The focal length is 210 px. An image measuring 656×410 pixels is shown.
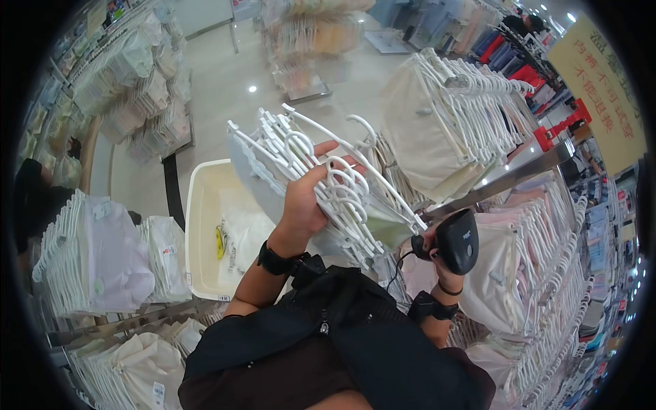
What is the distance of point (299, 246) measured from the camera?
291 millimetres

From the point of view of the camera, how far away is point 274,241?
0.282 meters

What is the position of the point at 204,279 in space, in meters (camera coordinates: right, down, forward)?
(-0.530, 0.304, 0.709)

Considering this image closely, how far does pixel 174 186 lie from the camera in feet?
4.838

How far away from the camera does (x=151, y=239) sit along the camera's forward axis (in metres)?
0.538

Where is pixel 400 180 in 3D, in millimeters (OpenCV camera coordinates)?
(216, -81, 648)

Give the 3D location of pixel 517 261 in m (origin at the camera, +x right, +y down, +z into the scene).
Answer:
(0.410, 0.124, 0.320)

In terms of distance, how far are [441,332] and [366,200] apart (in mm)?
302

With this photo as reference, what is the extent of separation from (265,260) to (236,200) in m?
0.789

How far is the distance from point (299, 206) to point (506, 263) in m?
0.421

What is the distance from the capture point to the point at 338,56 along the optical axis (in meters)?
1.202

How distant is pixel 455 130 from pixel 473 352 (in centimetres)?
59.8

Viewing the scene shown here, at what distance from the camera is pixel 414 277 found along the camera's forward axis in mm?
765

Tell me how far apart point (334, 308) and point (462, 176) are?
0.346 meters

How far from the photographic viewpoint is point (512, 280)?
30.2cm

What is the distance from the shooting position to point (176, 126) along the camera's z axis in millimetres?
1145

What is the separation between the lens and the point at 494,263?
0.337 m

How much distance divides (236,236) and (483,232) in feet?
3.297
